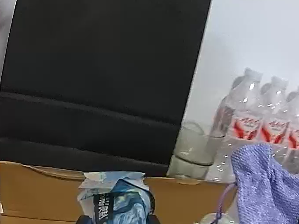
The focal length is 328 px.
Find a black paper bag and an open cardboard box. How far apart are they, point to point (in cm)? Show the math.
Black paper bag: at (103, 59), depth ≈ 41.6 cm
Open cardboard box: at (33, 195), depth ≈ 36.7 cm
Offset in the image plane ≈ 18.6 cm
Depth offset = 41.6 − 36.7 = 4.9 cm
Straight-line distance = √(offset in the image plane² + depth offset²) = √(18.6² + 4.9²) = 19.2 cm
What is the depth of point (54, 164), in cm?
45.0
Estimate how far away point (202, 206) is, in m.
0.430
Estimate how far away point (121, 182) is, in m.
0.146
